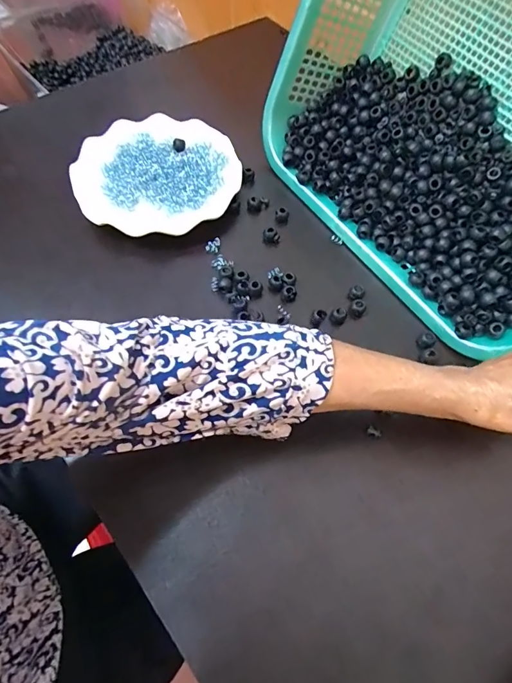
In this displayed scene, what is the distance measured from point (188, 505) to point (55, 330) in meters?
0.18

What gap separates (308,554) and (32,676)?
22.7cm

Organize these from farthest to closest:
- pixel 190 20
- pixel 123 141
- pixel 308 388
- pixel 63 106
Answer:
pixel 190 20 → pixel 63 106 → pixel 123 141 → pixel 308 388

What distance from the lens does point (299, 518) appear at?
12.78 inches

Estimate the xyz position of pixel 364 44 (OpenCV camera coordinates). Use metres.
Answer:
(0.120, -0.330, 0.442)

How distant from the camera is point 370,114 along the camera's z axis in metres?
0.45

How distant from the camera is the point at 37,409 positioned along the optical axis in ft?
0.64

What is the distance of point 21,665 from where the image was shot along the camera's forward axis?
311 mm

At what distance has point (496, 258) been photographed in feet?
1.24

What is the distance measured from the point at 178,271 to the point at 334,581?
0.34 meters

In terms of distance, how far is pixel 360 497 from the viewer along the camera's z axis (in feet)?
1.09

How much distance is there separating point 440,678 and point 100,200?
0.52 meters

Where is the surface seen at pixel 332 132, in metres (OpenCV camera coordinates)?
(0.088, -0.242, 0.460)

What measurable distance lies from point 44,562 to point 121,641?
0.14 metres

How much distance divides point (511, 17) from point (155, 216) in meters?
0.38

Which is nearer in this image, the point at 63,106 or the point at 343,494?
the point at 343,494

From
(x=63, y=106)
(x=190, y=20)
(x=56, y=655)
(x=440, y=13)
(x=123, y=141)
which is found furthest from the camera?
(x=190, y=20)

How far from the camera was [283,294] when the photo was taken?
0.41 m

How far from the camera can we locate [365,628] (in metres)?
0.30

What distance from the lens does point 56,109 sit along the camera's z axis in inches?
21.04

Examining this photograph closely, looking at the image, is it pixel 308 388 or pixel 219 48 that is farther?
pixel 219 48

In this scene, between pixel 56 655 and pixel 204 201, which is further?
pixel 204 201

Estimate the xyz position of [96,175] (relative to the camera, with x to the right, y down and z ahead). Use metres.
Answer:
(-0.179, -0.186, 0.447)
